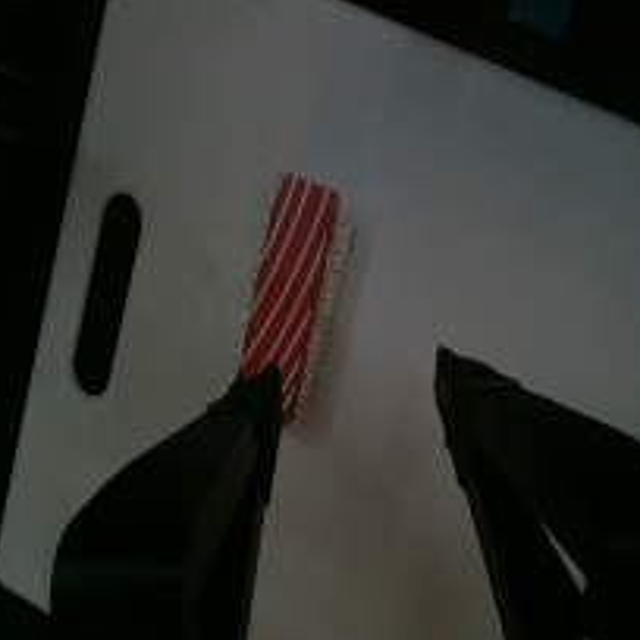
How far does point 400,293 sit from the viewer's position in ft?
0.73

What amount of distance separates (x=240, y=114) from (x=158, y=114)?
0.134ft

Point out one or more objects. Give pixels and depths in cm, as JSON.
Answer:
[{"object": "assembled salmon sushi", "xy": [302, 287], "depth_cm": 19.9}, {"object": "white board", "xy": [528, 205], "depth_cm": 21.0}]

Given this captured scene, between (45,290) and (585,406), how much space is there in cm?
26.3

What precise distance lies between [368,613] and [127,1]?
0.815 feet

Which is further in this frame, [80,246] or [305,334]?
[80,246]

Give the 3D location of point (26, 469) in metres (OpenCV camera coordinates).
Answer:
(-0.155, 0.059, 0.262)

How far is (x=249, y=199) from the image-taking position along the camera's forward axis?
0.23m

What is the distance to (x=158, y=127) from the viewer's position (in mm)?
239

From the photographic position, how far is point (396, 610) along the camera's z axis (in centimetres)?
23.0

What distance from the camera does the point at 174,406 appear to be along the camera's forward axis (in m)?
0.24

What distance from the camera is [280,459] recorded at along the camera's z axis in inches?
9.30

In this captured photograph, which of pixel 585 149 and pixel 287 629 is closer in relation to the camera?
pixel 585 149

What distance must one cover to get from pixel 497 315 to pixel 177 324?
150 mm

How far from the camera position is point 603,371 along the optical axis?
0.681 ft

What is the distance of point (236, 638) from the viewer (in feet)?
0.33

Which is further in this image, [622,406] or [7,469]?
[7,469]

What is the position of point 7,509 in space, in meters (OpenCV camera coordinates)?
(-0.167, 0.076, 0.265)
